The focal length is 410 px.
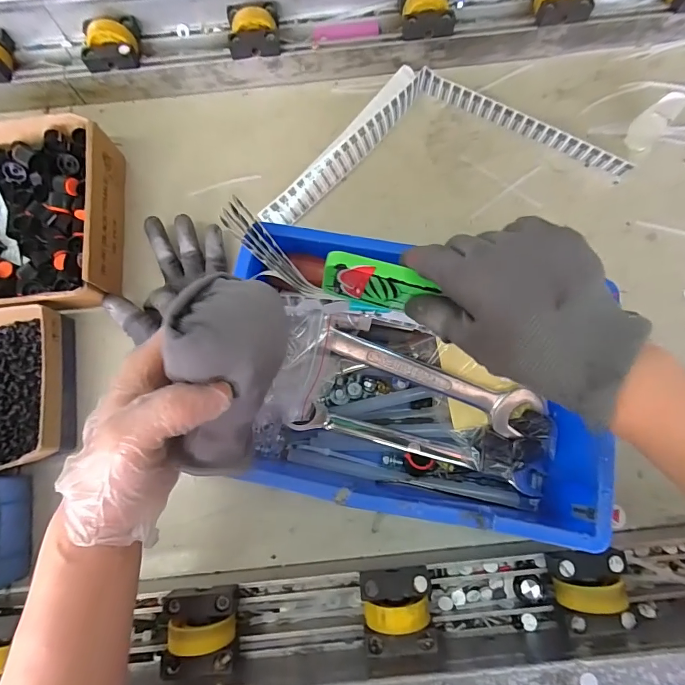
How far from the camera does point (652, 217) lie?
0.426 metres

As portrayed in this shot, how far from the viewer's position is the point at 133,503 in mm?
207

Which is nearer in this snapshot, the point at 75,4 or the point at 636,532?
the point at 636,532

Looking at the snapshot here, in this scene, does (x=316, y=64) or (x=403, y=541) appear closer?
(x=403, y=541)

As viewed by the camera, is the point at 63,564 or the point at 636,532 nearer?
the point at 63,564

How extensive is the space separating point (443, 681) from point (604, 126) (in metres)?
0.534

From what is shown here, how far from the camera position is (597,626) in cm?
28.6

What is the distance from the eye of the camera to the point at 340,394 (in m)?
0.368

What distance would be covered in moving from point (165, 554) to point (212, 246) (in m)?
0.284

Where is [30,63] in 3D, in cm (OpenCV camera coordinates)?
(-34.6, -30.9, 45.1)

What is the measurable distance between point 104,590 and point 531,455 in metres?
0.318

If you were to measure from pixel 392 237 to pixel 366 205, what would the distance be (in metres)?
0.046

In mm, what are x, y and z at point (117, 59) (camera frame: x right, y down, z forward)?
(-236, -297, 427)

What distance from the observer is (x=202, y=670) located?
287mm

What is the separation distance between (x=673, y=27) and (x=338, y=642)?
69.9 centimetres

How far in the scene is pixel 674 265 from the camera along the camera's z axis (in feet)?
1.359

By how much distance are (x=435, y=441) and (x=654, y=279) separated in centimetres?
28.3

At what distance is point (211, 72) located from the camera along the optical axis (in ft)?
1.456

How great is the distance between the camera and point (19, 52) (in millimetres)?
445

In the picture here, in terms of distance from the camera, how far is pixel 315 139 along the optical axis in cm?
46.6

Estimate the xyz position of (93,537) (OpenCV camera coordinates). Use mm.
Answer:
(-119, 93, 195)

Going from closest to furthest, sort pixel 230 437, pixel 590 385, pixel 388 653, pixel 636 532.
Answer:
pixel 590 385
pixel 230 437
pixel 388 653
pixel 636 532

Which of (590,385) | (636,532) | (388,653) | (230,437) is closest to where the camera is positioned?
(590,385)
